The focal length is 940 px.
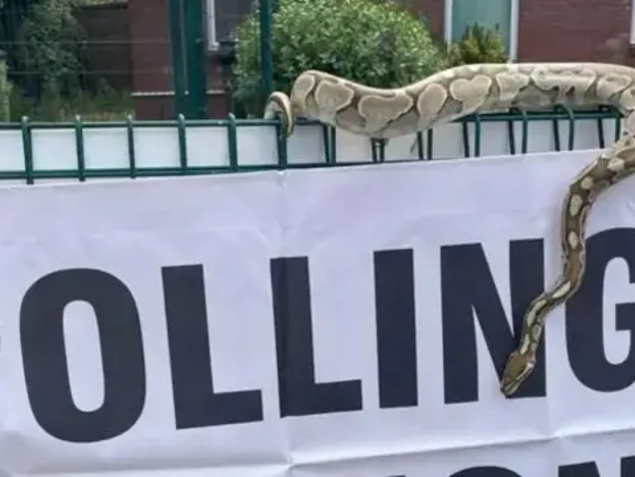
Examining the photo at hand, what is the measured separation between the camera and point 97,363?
1726mm

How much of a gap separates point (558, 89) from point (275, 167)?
0.65 metres

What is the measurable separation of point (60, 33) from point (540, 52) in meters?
4.61

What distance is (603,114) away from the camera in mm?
1980

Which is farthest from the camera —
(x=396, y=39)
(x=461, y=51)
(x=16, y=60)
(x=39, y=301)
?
(x=461, y=51)

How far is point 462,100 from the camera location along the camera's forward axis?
6.31ft

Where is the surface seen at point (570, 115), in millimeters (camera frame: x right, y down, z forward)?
(517, -250, 1931)

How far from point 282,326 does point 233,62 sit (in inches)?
128

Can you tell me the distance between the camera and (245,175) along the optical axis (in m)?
1.69

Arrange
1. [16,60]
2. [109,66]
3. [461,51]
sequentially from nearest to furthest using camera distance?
[16,60]
[109,66]
[461,51]

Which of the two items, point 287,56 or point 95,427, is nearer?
point 95,427

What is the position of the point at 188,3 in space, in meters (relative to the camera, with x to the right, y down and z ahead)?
(-0.52, -0.94, 3.75)

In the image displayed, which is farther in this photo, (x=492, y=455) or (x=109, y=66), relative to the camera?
(x=109, y=66)

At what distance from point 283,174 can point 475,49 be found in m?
5.58

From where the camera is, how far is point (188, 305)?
68.2 inches

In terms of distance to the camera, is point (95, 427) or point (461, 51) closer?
point (95, 427)

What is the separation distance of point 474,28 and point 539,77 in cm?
597

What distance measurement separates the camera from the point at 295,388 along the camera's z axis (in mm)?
1800

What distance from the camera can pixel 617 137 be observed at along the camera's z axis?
6.44ft

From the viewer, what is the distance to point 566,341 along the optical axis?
1889mm

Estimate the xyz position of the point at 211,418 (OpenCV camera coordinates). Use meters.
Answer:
(-0.20, 0.34, 1.78)

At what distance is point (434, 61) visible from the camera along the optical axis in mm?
3919

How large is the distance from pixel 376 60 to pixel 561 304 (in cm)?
146
